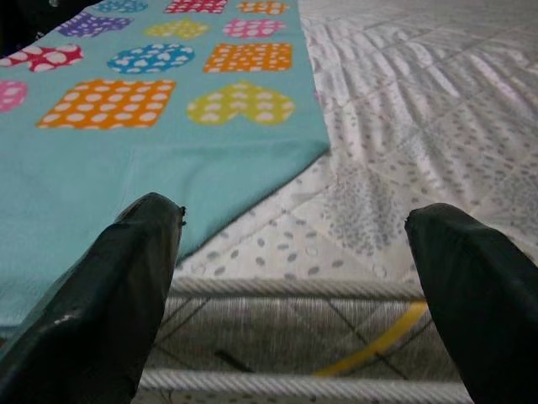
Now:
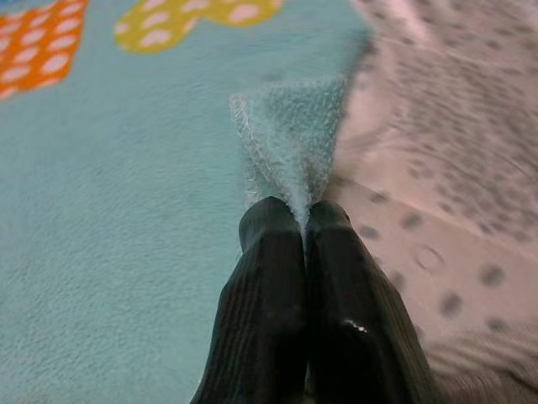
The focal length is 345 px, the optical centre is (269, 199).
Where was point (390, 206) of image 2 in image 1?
[304, 227]
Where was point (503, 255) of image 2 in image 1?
[346, 257]
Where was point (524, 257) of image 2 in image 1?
[355, 259]
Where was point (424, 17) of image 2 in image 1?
[363, 144]
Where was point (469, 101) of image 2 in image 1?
[365, 190]
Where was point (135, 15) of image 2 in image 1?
[202, 101]
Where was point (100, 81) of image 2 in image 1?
[172, 132]
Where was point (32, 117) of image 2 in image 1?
[128, 142]
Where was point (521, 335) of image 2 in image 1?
[337, 286]
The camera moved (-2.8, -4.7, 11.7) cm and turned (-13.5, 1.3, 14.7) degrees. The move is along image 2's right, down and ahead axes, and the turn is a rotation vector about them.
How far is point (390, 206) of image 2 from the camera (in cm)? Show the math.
Match in image 1: (304, 227)
Lens distortion: small
Without the rotation = (304, 227) rotated by (13.5, -1.3, -14.7) degrees = (292, 137)
Shift in x = 292 - 390 = -98 px
Pixels from centre = 292 - 269 = 23 px
Depth = (focal length * move right - pixels from centre * move ahead) / shift = (345 * (-2.8) - 23 * 11.7) / (-98) = (-966 - 269.1) / (-98) = -1235.1 / (-98) = 12.6 cm
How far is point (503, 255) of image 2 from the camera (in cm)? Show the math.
Match in image 1: (346, 257)
Lens distortion: small
Without the rotation = (346, 257) rotated by (13.5, -1.3, -14.7) degrees = (339, 156)
Shift in x = 339 - 503 = -164 px
Pixels from centre = 339 - 269 = 70 px
Depth = (focal length * move right - pixels from centre * move ahead) / shift = (345 * (-2.8) - 70 * 11.7) / (-164) = (-966 - 819) / (-164) = -1785 / (-164) = 10.9 cm
